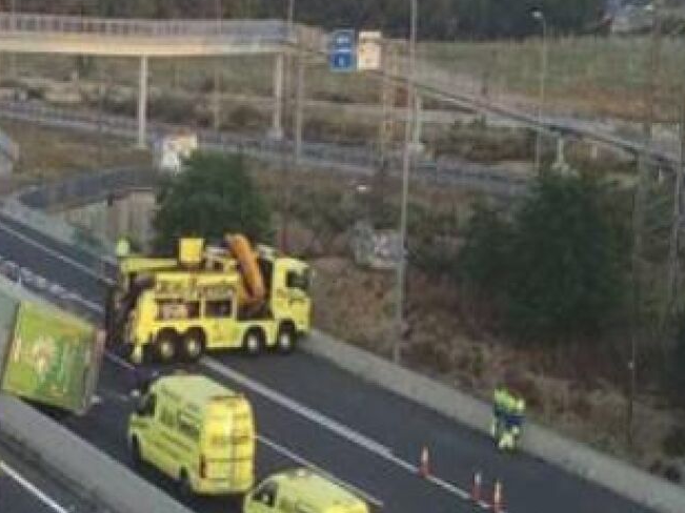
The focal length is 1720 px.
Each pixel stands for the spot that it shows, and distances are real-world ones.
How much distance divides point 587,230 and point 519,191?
2248 centimetres

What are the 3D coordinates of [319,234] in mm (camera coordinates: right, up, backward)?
(-849, 788, -62894)

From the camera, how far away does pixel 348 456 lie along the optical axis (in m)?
35.5

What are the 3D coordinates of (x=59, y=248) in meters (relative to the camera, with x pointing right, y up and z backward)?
(-9.23, 0.26, -55.70)

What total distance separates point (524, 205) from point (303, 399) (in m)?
12.9

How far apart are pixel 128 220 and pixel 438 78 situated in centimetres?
1971

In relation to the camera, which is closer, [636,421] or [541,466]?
[541,466]

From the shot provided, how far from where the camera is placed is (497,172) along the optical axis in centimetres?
8028

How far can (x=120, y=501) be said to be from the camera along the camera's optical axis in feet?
98.7

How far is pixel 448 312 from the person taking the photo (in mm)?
52386

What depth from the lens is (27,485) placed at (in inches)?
1232

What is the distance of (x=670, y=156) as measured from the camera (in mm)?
75831

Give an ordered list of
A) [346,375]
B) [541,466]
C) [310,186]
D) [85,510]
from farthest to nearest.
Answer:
1. [310,186]
2. [346,375]
3. [541,466]
4. [85,510]

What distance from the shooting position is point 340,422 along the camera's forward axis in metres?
38.0

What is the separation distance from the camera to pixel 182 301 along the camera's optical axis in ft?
137

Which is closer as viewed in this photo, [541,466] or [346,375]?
[541,466]

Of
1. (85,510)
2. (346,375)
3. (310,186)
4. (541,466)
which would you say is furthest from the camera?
(310,186)

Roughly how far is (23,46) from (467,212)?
75.4 feet

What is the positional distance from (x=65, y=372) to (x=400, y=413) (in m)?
8.04

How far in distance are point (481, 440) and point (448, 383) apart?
300 inches

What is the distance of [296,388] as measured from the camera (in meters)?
40.6

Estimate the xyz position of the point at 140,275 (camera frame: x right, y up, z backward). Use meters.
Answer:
(-4.94, -0.47, -41.81)

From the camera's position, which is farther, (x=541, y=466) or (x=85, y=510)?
(x=541, y=466)
